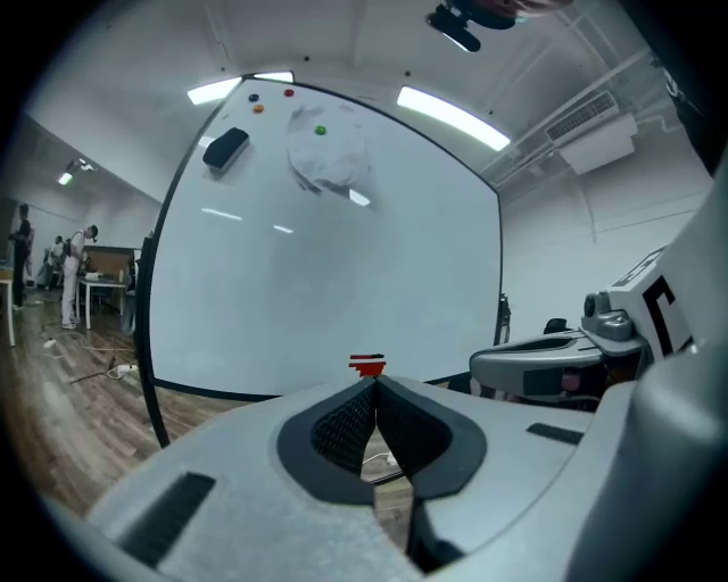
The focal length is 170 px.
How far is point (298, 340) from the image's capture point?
364mm

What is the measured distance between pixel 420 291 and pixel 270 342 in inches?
16.49

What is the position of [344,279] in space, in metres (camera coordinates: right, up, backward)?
(-0.056, 0.029, -0.405)

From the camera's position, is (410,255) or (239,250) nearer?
(239,250)

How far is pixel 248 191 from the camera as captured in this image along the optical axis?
0.309 metres

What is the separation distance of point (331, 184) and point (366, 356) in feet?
1.460

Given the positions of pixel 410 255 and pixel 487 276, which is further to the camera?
pixel 487 276

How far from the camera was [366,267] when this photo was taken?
16.84 inches

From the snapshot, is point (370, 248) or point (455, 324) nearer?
point (370, 248)

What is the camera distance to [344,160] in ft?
1.222

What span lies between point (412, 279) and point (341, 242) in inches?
8.83

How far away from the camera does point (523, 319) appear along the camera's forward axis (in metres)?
1.915

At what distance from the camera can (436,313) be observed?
1.727ft

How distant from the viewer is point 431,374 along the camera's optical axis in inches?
20.71

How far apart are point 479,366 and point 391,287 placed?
341mm

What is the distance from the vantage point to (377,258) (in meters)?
0.439

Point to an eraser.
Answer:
(226,148)

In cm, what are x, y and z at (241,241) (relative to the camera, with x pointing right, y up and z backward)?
(-26.9, 10.6, -31.2)
